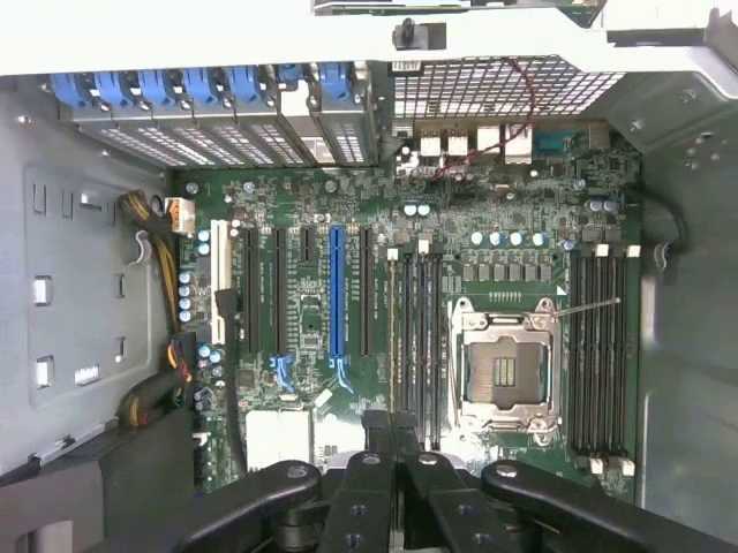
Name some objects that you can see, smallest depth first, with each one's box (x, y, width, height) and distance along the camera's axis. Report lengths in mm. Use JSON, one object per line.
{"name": "blue plastic latch", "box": [319, 62, 34, 39], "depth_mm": 196}
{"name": "blue plastic latch", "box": [226, 66, 36, 39], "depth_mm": 198}
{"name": "blue plastic latch", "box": [182, 68, 37, 37], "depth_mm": 200}
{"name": "blue plastic latch", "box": [278, 65, 25, 18], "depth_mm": 201}
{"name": "blue plastic latch", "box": [138, 70, 38, 36], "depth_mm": 201}
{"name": "blue plastic latch", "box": [95, 71, 40, 37], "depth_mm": 202}
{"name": "blue plastic latch", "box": [51, 74, 42, 34], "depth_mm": 204}
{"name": "black PCIe slot", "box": [612, 256, 16, 198], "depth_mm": 305}
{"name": "black cable", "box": [216, 289, 32, 187], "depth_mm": 306}
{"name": "blue PCIe slot", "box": [329, 226, 24, 168], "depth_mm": 310}
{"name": "blue plastic latch", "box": [270, 355, 24, 38], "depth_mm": 310}
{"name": "green motherboard", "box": [174, 131, 466, 370], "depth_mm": 314}
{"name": "black PCIe slot", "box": [429, 255, 15, 195], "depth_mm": 315}
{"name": "black RAM slot", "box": [300, 227, 16, 37], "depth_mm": 315}
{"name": "black PCIe slot", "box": [415, 256, 15, 188], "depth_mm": 315}
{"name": "black PCIe slot", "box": [360, 227, 15, 129], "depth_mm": 316}
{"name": "black PCIe slot", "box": [242, 228, 17, 126], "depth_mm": 316}
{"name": "black PCIe slot", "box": [399, 253, 16, 158], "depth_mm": 317}
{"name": "black PCIe slot", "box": [272, 228, 15, 127], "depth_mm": 320}

